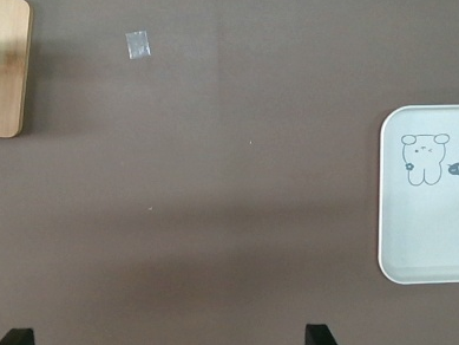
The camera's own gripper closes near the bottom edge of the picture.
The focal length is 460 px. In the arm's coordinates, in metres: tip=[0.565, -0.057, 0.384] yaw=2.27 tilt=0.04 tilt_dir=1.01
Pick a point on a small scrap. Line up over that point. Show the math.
Small scrap: pixel (137, 46)
Spot straight below the gripper: (190, 175)
Gap right in the image ≈ -0.059 m
Gap up in the image ≈ 0.152 m
Image right, in the arm's axes = (cos(yaw), sin(yaw)) = (cos(2.27), sin(2.27)) = (-0.644, 0.765)
Image up, in the arm's axes = (-sin(yaw), cos(yaw)) = (-0.765, -0.644)
Move = gap right × image right + gap up × image up = -0.059 × (-0.644, 0.765) + 0.152 × (-0.765, -0.644) = (-0.078, -0.143) m
Target = tip + move = (0.565, -0.057) + (-0.078, -0.143) = (0.487, -0.200) m
Distance to move = √((-0.078)² + (-0.143)²) = 0.163 m
Lined up already (within 0.02 m)? 0.163 ≥ 0.02, so no
